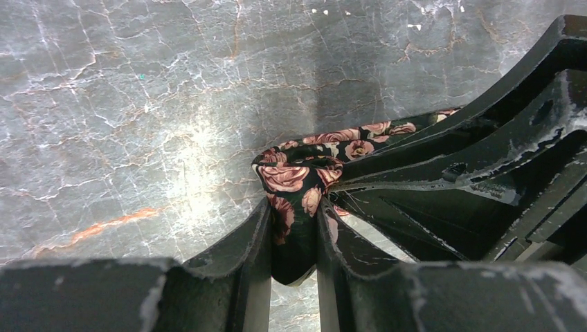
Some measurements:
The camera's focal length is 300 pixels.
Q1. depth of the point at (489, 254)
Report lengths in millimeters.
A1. 112 millimeters.

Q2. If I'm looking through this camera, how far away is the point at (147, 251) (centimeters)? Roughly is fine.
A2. 19 centimeters.

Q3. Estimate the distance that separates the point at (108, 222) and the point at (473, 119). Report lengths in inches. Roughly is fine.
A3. 8 inches.

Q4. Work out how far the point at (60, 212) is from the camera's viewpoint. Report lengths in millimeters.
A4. 181 millimeters.

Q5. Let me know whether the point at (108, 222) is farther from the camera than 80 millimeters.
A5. Yep.

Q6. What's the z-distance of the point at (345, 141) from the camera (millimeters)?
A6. 184 millimeters.

